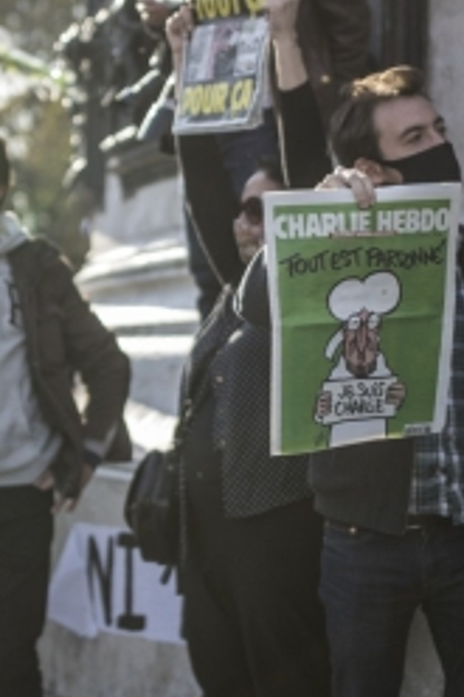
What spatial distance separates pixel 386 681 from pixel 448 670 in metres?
0.12

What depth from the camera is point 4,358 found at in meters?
4.44

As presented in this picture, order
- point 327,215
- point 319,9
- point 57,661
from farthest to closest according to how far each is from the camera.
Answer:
point 57,661, point 319,9, point 327,215

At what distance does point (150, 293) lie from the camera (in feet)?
21.3

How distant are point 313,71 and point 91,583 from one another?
187 centimetres

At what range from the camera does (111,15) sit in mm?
7435

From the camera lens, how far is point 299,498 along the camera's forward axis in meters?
3.86

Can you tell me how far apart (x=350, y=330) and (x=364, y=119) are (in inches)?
19.9

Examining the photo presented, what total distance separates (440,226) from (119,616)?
2.57m

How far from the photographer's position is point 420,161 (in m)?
3.41

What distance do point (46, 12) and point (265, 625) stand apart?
3277 centimetres

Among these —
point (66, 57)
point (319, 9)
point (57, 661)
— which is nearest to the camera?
point (319, 9)

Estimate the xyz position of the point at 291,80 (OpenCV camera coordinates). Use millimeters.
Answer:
(132, -602, 3887)

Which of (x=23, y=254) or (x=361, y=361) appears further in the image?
(x=23, y=254)

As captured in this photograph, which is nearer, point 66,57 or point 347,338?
point 347,338

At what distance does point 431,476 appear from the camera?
3307 millimetres

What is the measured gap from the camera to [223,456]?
3957mm

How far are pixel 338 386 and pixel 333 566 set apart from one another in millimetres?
436

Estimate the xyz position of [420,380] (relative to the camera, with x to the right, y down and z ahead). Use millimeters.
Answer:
(347, 60, 3206)

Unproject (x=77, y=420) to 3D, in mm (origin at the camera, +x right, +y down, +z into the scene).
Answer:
(-405, 188, 4498)

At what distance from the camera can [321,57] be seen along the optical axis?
15.6 ft

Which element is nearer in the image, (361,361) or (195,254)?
(361,361)

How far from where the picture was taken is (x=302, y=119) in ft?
12.9
